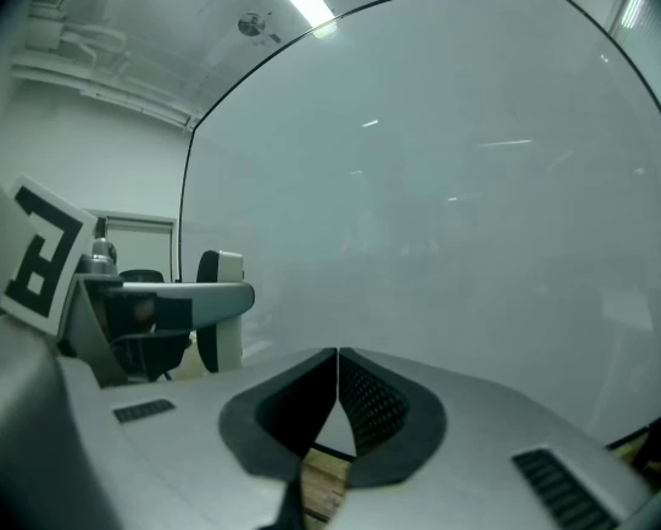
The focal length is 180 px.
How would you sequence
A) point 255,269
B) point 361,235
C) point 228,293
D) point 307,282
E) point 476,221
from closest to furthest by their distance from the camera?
1. point 228,293
2. point 476,221
3. point 361,235
4. point 307,282
5. point 255,269

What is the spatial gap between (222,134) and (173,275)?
1904mm

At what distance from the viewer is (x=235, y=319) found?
0.467 feet

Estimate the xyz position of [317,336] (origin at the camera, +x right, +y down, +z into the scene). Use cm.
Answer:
(-1.7, 9.7, 24.1)

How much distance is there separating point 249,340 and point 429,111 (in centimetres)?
44.4

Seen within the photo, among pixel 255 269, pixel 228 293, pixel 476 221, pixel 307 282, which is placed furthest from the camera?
pixel 255 269

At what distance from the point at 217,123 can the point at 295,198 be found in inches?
17.04

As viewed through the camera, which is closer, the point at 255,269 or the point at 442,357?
the point at 442,357

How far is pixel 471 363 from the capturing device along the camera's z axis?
0.496 ft

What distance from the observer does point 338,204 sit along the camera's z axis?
0.724 ft

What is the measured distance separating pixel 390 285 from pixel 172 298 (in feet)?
0.62

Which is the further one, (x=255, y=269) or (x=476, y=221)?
(x=255, y=269)

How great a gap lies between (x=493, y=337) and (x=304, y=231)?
0.25 m

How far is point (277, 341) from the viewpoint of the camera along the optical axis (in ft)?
0.92

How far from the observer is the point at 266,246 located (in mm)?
284

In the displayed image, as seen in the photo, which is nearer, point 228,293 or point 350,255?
point 228,293

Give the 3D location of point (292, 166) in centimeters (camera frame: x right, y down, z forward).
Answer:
(-5.9, -14.9, 25.7)

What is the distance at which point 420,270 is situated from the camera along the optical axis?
7.00 inches

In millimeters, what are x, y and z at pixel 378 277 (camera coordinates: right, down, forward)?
(53, 14, 199)

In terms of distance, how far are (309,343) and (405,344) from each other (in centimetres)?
13.0

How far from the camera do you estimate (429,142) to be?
16.4 centimetres

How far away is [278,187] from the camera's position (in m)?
0.27

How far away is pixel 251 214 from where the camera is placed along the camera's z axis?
0.30 metres
